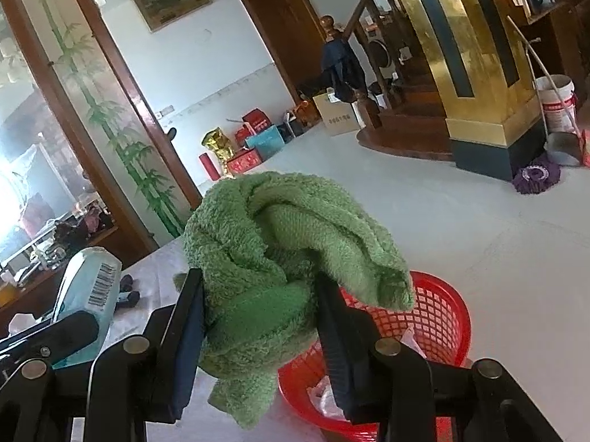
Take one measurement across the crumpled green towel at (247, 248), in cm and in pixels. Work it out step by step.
Physical span ≈ 6.5 cm
Endpoints: (206, 192), (314, 339)
Span in the image = √((314 − 206)² + (339 − 192)²) = 182 px
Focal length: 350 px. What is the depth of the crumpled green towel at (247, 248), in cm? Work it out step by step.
Depth = focal length × physical span ÷ span in the image = 350 × 6.5 ÷ 182 = 12.5 cm
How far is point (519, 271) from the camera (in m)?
1.090
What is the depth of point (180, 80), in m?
4.555
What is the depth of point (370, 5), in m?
2.764
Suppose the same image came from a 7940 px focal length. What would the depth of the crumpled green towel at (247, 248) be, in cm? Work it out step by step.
Depth = focal length × physical span ÷ span in the image = 7940 × 6.5 ÷ 182 = 283.6 cm
